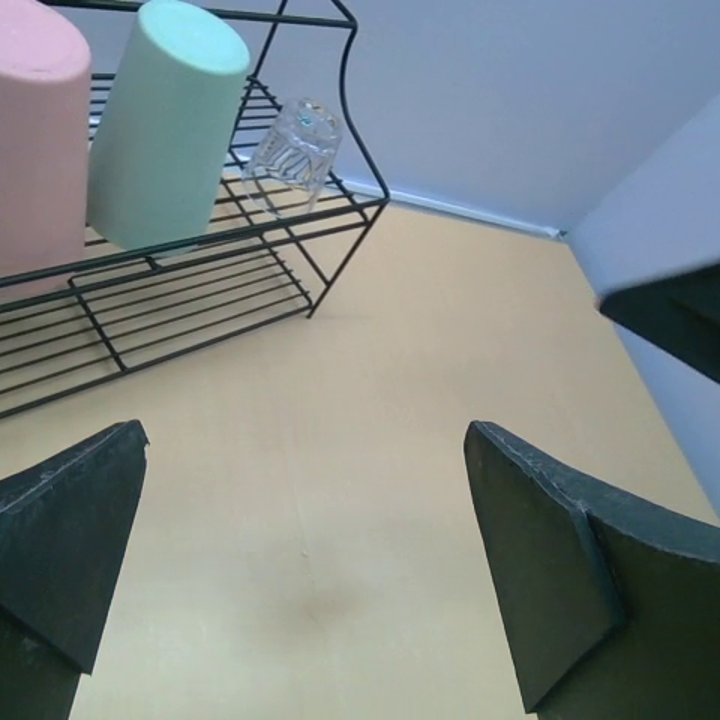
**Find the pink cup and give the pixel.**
<2, 135>

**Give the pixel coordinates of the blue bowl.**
No blue bowl visible

